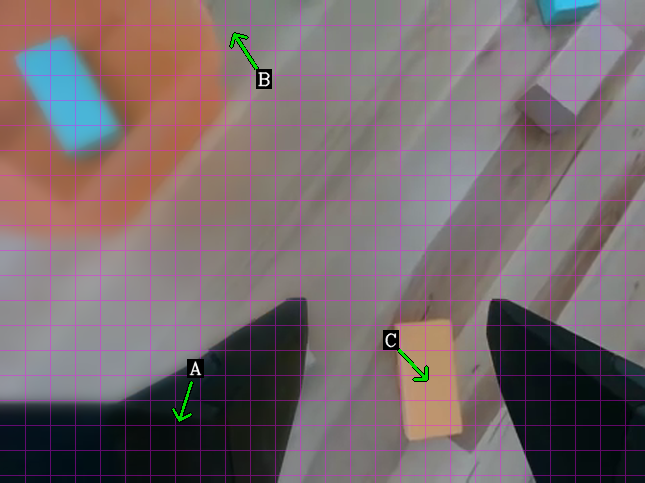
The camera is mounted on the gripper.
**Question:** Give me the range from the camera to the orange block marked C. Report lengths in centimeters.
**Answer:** 22.6

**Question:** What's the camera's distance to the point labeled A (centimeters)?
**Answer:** 4.8

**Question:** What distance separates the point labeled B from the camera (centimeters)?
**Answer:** 26.5

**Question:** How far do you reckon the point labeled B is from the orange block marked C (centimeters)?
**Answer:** 22.7

